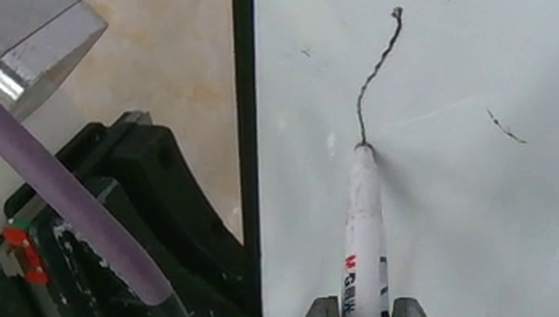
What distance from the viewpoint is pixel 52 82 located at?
20.4 cm

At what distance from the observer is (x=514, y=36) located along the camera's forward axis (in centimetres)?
15.7

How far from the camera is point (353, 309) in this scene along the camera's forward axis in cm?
12.3

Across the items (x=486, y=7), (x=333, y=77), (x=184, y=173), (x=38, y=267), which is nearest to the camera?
(x=486, y=7)

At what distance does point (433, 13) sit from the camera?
0.544 feet

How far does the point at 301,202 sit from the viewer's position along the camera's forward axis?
0.707 feet

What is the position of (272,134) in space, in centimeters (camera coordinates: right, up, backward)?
(-0.1, 0.7, -21.0)

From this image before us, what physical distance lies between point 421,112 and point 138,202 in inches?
4.14

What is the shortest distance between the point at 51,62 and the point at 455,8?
0.101 metres

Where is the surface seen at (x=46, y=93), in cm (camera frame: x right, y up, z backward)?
(-6.4, 1.8, -21.2)

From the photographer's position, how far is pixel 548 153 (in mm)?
166

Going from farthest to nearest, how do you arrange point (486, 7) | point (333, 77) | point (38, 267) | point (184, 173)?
point (184, 173) → point (38, 267) → point (333, 77) → point (486, 7)

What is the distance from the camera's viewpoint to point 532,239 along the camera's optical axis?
18.0 centimetres

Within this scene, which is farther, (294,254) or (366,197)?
(294,254)

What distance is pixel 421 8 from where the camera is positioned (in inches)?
6.58

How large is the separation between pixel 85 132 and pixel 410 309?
0.506ft

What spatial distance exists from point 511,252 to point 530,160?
0.031 metres

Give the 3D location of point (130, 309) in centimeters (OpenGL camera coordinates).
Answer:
(-4.5, -4.7, -22.3)

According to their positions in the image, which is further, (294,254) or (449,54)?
(294,254)

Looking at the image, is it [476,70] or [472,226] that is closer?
[476,70]

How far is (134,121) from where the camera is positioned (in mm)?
259

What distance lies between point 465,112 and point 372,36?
3.0 centimetres

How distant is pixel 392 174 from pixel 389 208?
0.012 meters
